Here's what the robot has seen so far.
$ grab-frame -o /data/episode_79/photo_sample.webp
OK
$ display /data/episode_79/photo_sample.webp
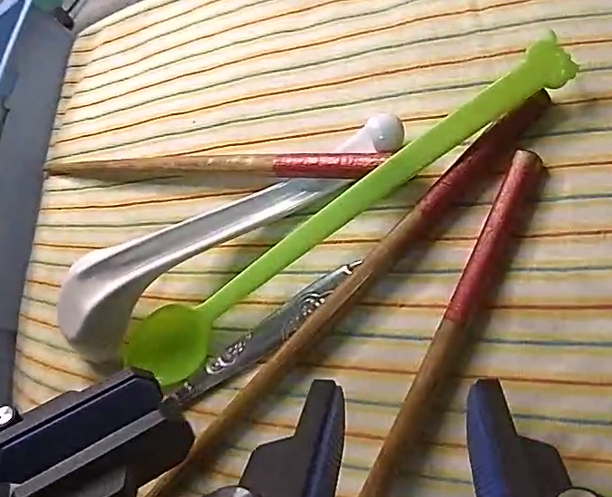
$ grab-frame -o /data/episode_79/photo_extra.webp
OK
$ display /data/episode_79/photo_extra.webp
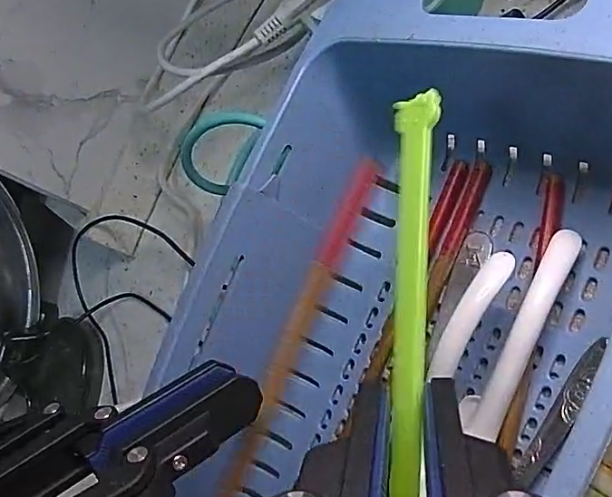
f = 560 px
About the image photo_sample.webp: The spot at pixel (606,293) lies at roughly 11.5 cm from the camera.
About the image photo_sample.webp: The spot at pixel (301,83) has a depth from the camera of 18.7 cm.
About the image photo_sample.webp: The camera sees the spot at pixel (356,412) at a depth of 14.6 cm.
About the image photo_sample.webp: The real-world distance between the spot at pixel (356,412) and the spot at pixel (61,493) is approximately 8.2 cm.
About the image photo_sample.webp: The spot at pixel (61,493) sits 12.1 cm from the camera.
